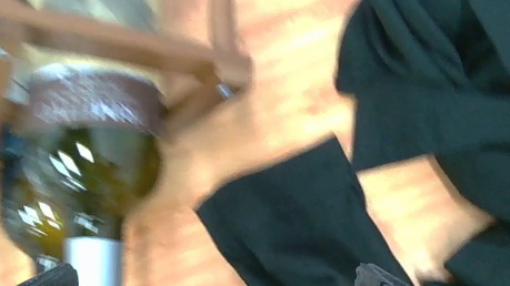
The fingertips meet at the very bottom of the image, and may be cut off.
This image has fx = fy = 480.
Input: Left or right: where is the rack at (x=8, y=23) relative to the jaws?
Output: Easy: left.
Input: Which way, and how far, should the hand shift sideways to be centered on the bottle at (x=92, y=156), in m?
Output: It comes to 0.064 m to the left.
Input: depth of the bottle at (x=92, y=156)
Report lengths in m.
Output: Around 0.235 m.
